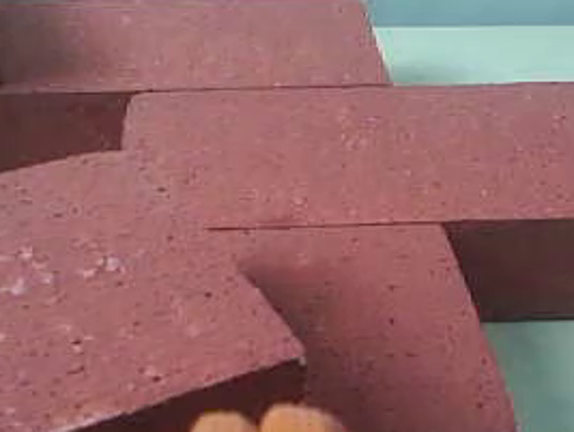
**For this image, determine the depth of the spot at 497,123. (Unit: mm) Roughly is fine.**
474 millimeters

**What's the camera's distance to the spot at 426,196? (Unit: mm) Roughly is fine.**
421 millimeters

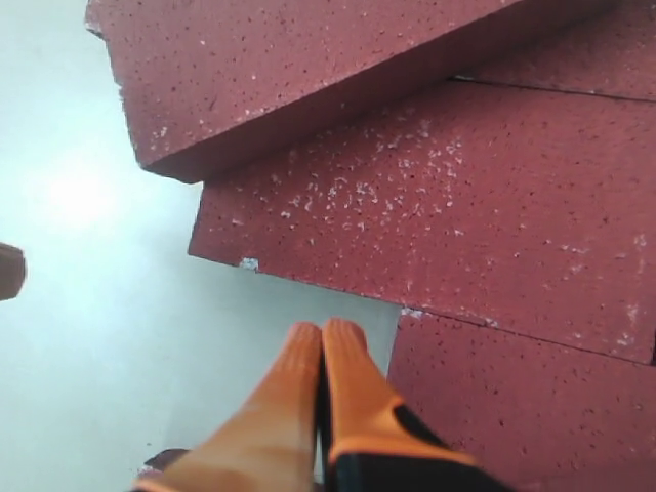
**For this image, determine the depth of the spot at 248,342. (Unit: mm) Roughly is fine.**
328 millimeters

**What's the camera's distance to the spot at 598,239? (Unit: mm) Roughly is fine.**
238 millimeters

